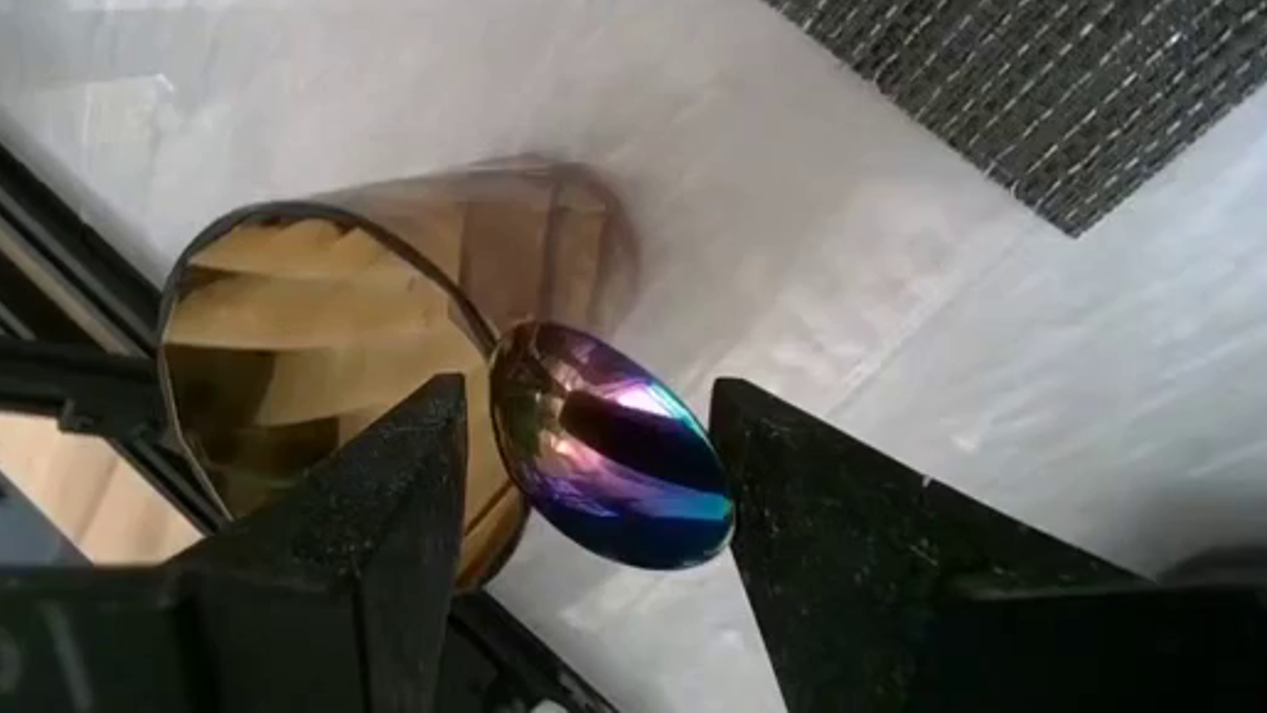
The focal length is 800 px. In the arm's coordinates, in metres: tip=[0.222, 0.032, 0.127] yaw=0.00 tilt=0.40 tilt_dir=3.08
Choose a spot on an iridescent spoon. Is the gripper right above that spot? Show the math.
Iridescent spoon: at (608, 453)
Where the gripper would land: (594, 412)
Error right in the picture ~ 0.003 m
Error up in the picture ~ -0.003 m
Picture right, in the arm's axes = (cos(yaw), sin(yaw)) = (cos(0.00), sin(0.00)) = (1.000, 0.000)
Picture up, in the arm's axes = (-sin(yaw), cos(yaw)) = (0.000, 1.000)
Move = error right * picture right + error up * picture up = 0.003 * (1.000, 0.000) + (-0.003) * (0.000, 1.000) = (0.003, -0.003) m
Target = tip + move = (0.222, 0.032) + (0.003, -0.003) = (0.225, 0.029) m
Length of the move = sqrt(0.003**2 + (-0.003)**2) = 0.004 m
Lined up (within 0.02 m)? 0.004 < 0.02, so yes
